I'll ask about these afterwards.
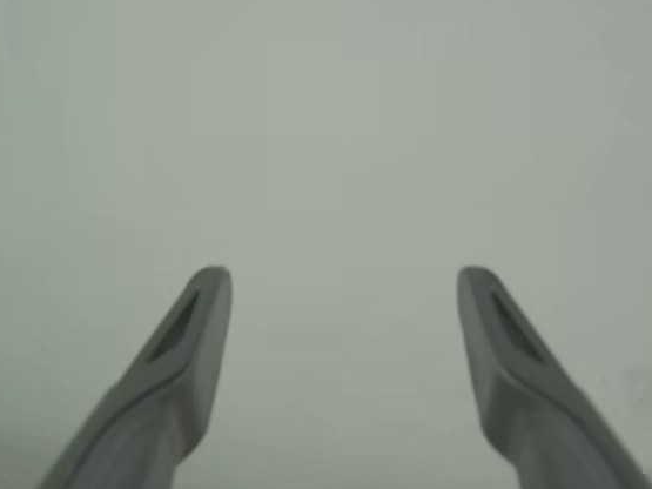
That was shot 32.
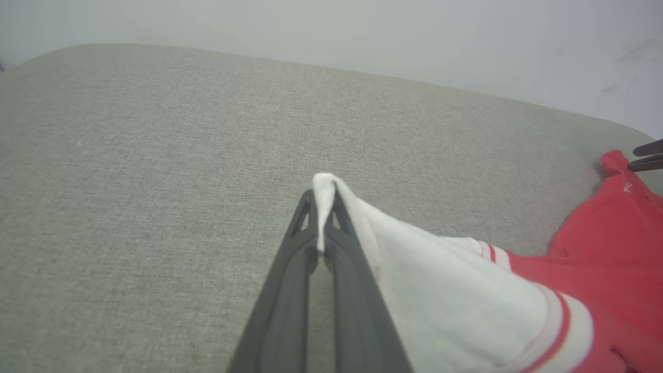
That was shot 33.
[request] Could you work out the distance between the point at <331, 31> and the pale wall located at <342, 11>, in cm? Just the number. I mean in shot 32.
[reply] 1.9
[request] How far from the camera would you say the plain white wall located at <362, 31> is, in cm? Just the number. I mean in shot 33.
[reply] 50.6
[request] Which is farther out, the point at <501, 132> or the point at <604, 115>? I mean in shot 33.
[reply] point at <604, 115>
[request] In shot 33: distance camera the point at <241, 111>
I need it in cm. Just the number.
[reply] 24.3
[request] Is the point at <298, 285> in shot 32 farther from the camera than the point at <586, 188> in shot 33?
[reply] Yes.
